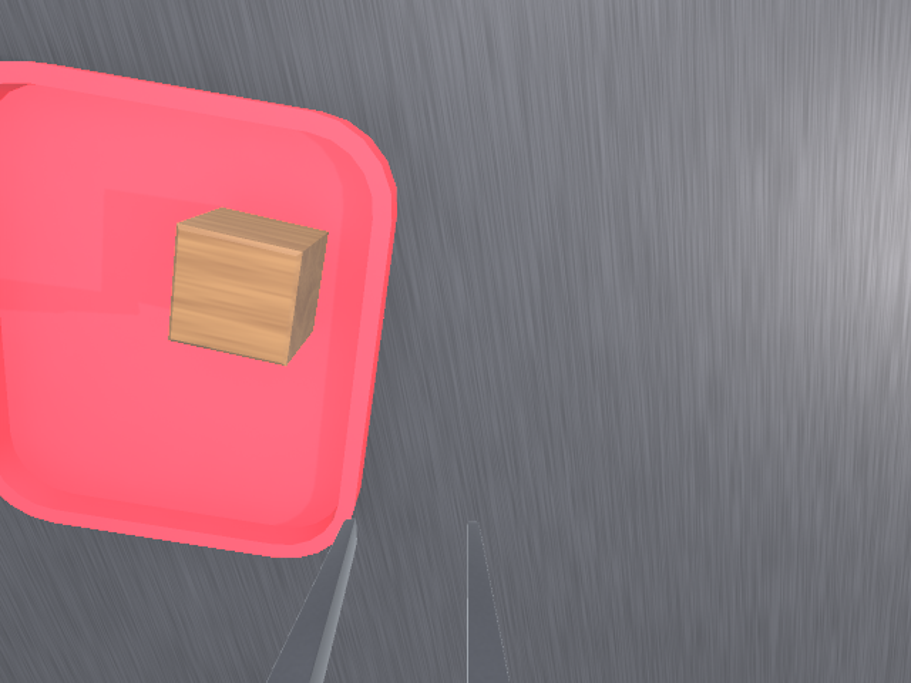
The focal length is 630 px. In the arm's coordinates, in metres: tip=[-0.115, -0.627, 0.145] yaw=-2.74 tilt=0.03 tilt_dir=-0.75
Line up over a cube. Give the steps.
Cube: at (245, 285)
Going straight down, the gripper lands at: (441, 341)
Error right in the picture ~ -0.058 m
Error up in the picture ~ 0.031 m
Picture right, in the arm's axes = (cos(yaw), sin(yaw)) = (cos(-2.74), sin(-2.74)) = (-0.920, -0.391)
Picture up, in the arm's axes = (-sin(yaw), cos(yaw)) = (0.391, -0.920)
Move = error right * picture right + error up * picture up = -0.058 * (-0.920, -0.391) + 0.031 * (0.391, -0.920) = (0.065, -0.006) m
Goal = tip + move = (-0.115, -0.627) + (0.065, -0.006) = (-0.050, -0.633) m
Distance to move = sqrt(0.065**2 + (-0.006)**2) = 0.065 m
Lined up already (within 0.02 m)? 0.065 >= 0.02, so no
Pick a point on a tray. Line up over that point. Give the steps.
Tray: at (104, 308)
Going straight down, the gripper lands at: (441, 341)
Error right in the picture ~ -0.128 m
Error up in the picture ~ 0.011 m
Picture right, in the arm's axes = (cos(yaw), sin(yaw)) = (cos(-2.74), sin(-2.74)) = (-0.920, -0.391)
Picture up, in the arm's axes = (-sin(yaw), cos(yaw)) = (0.391, -0.920)
Move = error right * picture right + error up * picture up = -0.128 * (-0.920, -0.391) + 0.011 * (0.391, -0.920) = (0.122, 0.040) m
Goal = tip + move = (-0.115, -0.627) + (0.122, 0.040) = (0.007, -0.587) m
Distance to move = sqrt(0.122**2 + 0.040**2) = 0.128 m
Lined up already (within 0.02 m)? 0.128 >= 0.02, so no
